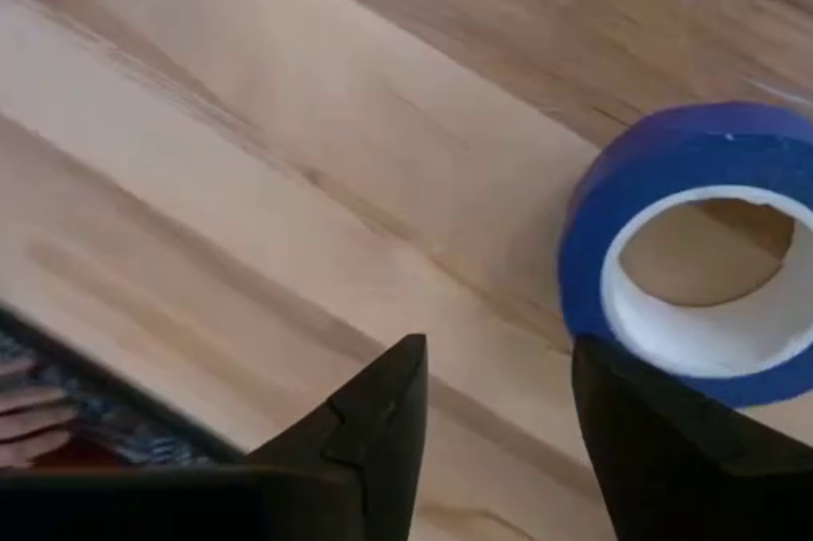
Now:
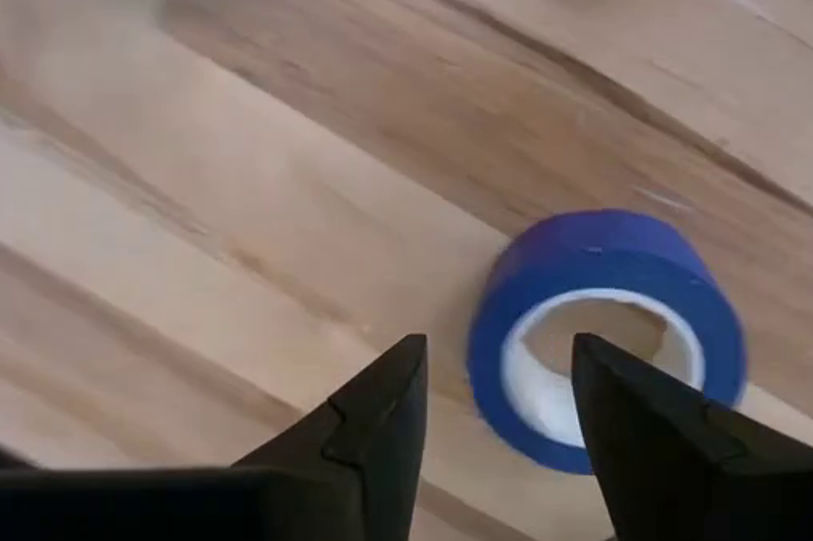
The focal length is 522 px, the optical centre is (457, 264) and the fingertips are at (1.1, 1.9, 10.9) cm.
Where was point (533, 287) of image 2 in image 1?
[637, 190]
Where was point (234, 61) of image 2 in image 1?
out of view
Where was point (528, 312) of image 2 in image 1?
[632, 221]
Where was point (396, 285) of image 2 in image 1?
[469, 201]
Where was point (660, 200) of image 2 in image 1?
[778, 95]
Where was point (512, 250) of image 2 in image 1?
[604, 156]
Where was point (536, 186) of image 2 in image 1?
[630, 83]
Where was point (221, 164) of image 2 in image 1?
[284, 69]
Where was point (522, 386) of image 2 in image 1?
[623, 312]
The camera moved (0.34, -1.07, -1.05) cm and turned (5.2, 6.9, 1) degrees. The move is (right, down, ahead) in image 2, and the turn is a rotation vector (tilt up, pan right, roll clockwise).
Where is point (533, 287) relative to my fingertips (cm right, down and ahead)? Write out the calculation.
In image 1: (637, 190)
Lens distortion: small
Corrected for the turn = (637, 190) rotated by (-5.2, -6.9, -1) degrees = (567, 237)
Shift in y = 237 - 287 = -50 px
Pixels from centre = 237 - 264 = -27 px
Depth = (focal length * move down - pixels from centre * move ahead) / shift = (522 * (-1.07) - (-27) * (-1.05)) / (-50) = (-558.54 - 28.35) / (-50) = -586.89 / (-50) = 11.7 cm
Right of the camera = (x - centre x) * depth / focal length = (533 - 457) * 11.7 / 522 = 1.7 cm
Down from the camera = (y - centre y) * depth / focal length = (287 - 264) * 11.7 / 522 = 0.5 cm
From the fingertips = (right, down, depth) - fingertips = (1.7, 0.5, 11.7) - (1.1, 1.9, 10.9) = (0.6, -1.4, 0.8) cm
Would the fingertips close on that exact spot? maybe
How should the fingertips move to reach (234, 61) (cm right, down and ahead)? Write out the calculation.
In image 1: out of view, so can't triangulate
Depth by eye ≈ 13.9 cm
Right of the camera = (x - centre x) * depth / focal length = (234 - 457) * 13.9 / 522 = -5.9 cm
Down from the camera = (y - centre y) * depth / focal length = (61 - 264) * 13.9 / 522 = -5.4 cm
From the fingertips = (right, down, depth) - fingertips = (-5.9, -5.4, 13.9) - (1.1, 1.9, 10.9) = (-7.0, -7.3, 3.0) cm
Would the fingertips close on that exact spot? no
